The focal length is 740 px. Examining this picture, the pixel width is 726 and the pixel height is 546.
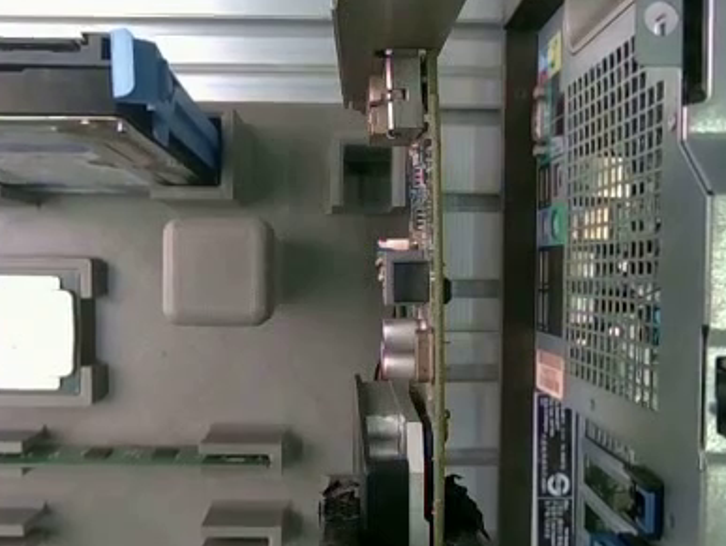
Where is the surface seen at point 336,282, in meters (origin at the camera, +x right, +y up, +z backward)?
(-0.012, -0.004, -0.339)

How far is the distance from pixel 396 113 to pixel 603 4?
175 mm

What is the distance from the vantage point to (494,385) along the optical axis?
34.5 cm

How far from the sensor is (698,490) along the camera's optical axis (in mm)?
181

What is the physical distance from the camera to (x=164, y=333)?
13.21 inches

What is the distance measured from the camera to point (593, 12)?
0.925 ft

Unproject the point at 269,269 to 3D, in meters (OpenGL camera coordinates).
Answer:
(-0.025, 0.001, -0.200)

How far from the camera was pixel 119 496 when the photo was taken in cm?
33.5

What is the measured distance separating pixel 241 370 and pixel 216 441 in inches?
1.40

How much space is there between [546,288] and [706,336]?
0.137 meters

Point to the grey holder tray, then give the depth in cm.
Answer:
[271,402], 33.8 cm

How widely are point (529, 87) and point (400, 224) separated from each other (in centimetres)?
8.3

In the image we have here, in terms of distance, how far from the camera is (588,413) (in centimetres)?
26.2

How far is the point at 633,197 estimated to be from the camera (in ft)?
0.747

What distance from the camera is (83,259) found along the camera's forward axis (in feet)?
1.063

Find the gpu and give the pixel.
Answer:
(423, 308)

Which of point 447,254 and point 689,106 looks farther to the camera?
point 447,254

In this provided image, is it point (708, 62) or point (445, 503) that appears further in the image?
point (708, 62)

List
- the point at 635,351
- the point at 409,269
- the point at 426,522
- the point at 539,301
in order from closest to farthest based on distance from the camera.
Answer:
1. the point at 426,522
2. the point at 409,269
3. the point at 635,351
4. the point at 539,301
